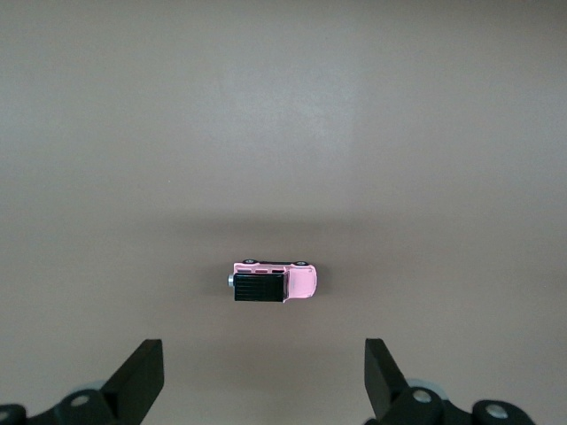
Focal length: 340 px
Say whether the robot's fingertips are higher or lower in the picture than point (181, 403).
In the picture, the robot's fingertips appear higher than point (181, 403).
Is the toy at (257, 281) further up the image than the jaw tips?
Yes.
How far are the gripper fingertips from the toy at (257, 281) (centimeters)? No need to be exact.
Something like 32 cm.
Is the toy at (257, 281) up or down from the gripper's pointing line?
Move down.
